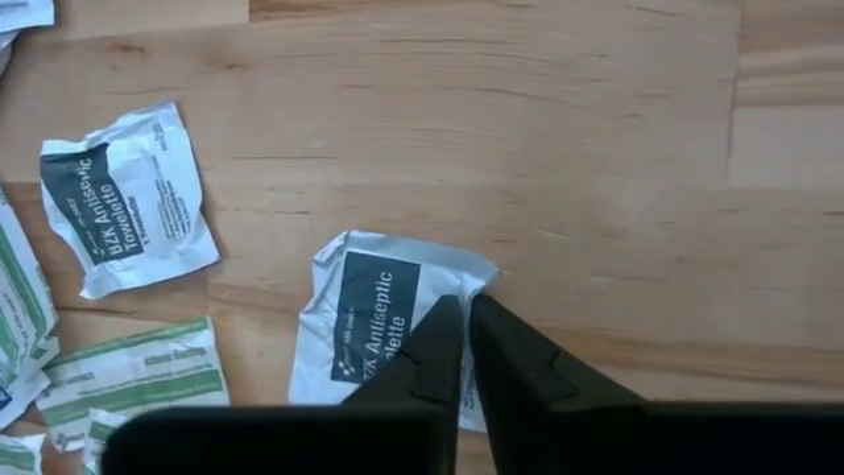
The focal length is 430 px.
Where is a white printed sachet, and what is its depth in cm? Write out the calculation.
Position in the image: (121, 189)
Opposite edges: (104, 129), (148, 284)
Size in the image = sqrt((148 - 104)^2 + (284 - 129)^2) = 161 px
Physical size ≈ 4.7 cm
Depth = focal length * physical size / size in the image = 430 * 4.7 / 161 = 12.6 cm
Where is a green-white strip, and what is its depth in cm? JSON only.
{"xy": [177, 330], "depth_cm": 12.9}
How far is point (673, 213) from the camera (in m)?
0.097
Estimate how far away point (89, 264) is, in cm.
13.0
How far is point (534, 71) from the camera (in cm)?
9.9
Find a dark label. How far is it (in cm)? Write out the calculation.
Position in the image: (81, 185)
Opposite edges: (70, 154), (119, 259)
Size in the image = sqrt((119 - 70)^2 + (259 - 154)^2) = 116 px
Physical size ≈ 3.4 cm
Depth = focal length * physical size / size in the image = 430 * 3.4 / 116 = 12.6 cm
